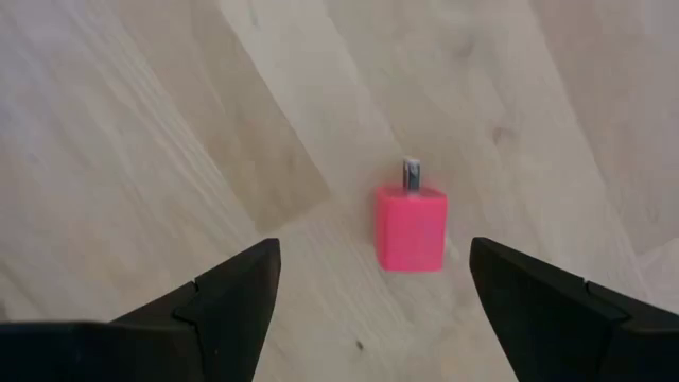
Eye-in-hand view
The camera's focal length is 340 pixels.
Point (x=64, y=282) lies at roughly 20.6cm from the camera.
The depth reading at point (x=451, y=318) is 21.5cm.
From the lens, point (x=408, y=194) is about 17.1cm away.
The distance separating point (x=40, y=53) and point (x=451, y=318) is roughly 27.9cm.
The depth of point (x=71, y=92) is 18.5cm.
